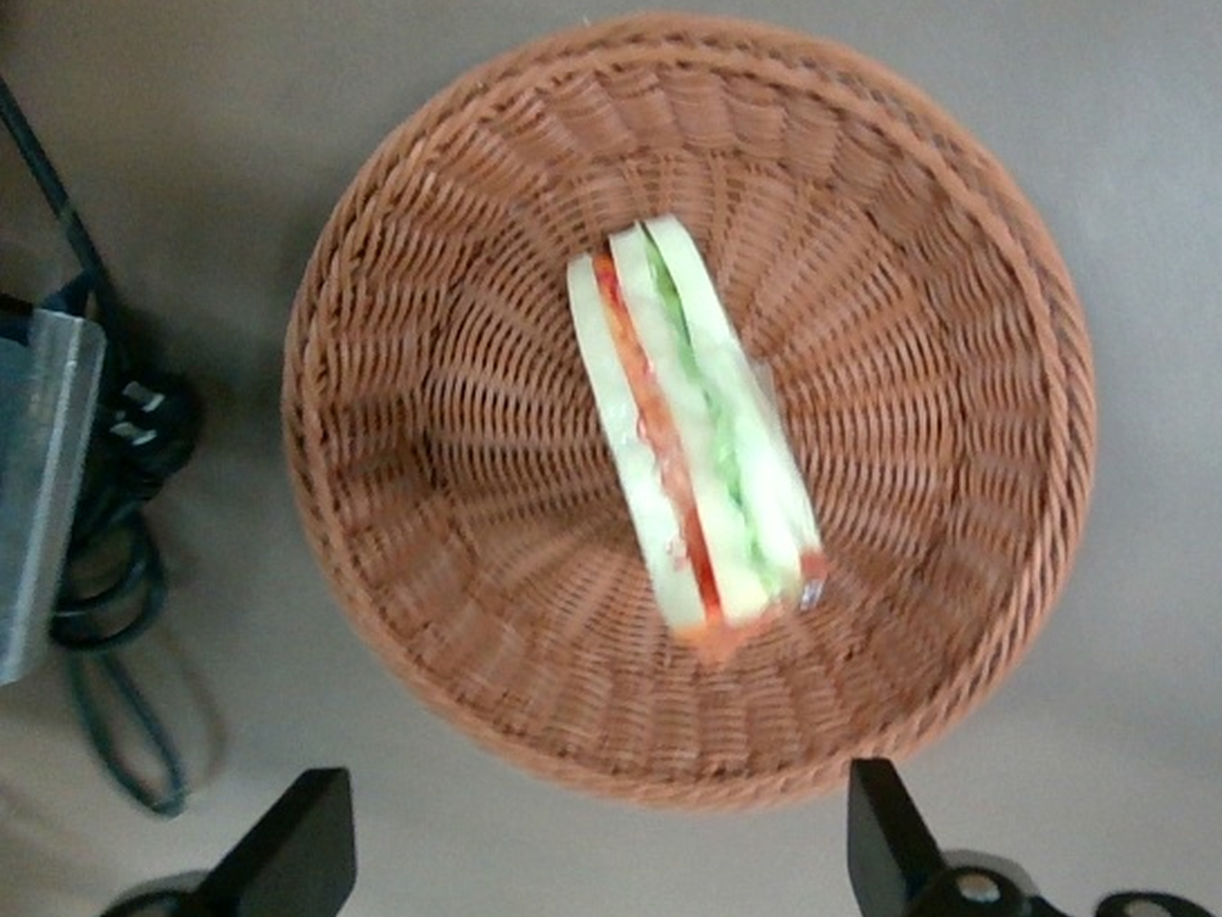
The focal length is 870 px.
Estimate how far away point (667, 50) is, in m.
0.272
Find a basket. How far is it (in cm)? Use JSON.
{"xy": [884, 265], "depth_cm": 32.7}
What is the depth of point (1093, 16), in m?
0.309
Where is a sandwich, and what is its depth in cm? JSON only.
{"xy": [709, 478], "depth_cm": 25.7}
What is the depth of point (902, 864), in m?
0.114
